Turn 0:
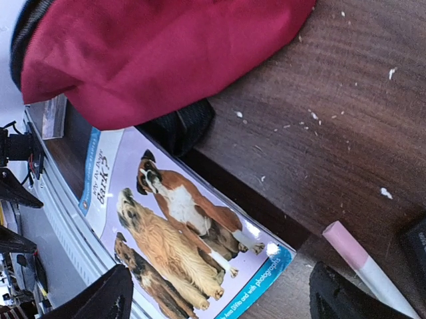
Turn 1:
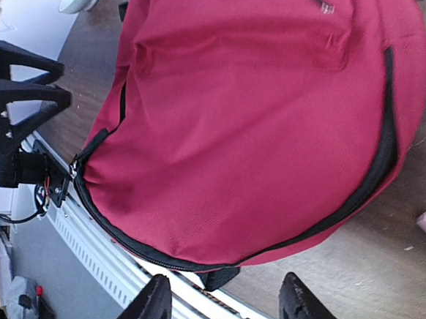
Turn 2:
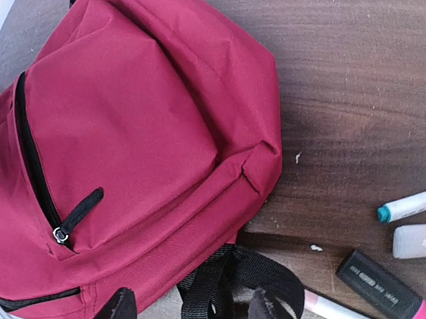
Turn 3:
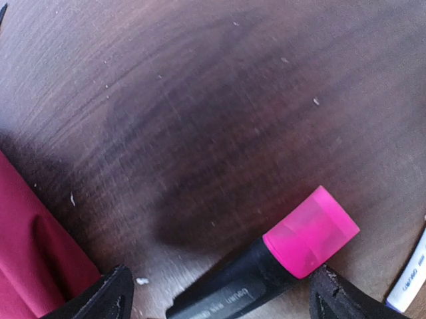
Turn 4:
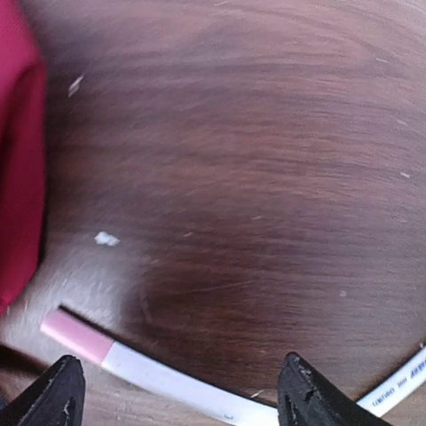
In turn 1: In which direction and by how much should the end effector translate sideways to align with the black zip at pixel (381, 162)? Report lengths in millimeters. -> right: 106
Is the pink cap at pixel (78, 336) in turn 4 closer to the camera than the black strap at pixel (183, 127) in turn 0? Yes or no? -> yes
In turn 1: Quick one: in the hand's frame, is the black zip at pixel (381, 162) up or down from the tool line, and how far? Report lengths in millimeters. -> up: 24
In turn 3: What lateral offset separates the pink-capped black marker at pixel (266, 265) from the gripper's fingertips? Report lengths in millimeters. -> right: 19
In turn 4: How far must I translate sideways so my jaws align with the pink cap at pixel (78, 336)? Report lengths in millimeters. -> left: 42
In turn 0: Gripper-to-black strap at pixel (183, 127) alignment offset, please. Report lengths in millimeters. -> left: 27 / up: 41
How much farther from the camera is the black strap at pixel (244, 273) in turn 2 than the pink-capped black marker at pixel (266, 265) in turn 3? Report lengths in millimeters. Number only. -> 69
